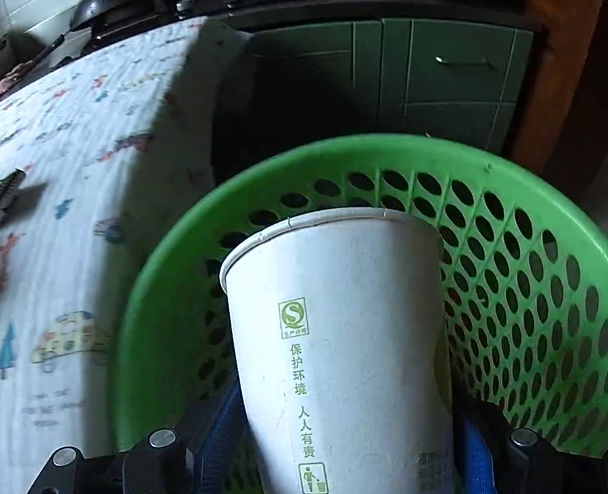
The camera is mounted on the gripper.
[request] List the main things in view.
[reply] In view are a white paper cup, a green perforated basket, a table with a patterned cloth, green cabinets and parts of a gripper.
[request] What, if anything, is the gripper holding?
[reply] The gripper is holding a white paper cup with green printing.
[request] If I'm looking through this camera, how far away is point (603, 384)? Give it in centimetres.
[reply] about 13.3 centimeters
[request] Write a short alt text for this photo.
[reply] A gripper holds a paper cup over a green perforated basket beside a table with a patterned cloth.
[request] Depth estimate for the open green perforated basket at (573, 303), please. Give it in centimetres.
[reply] about 17.4 centimeters
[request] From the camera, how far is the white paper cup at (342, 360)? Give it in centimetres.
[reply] about 7.6 centimeters
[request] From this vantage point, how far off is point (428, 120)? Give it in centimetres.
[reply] about 79.2 centimeters
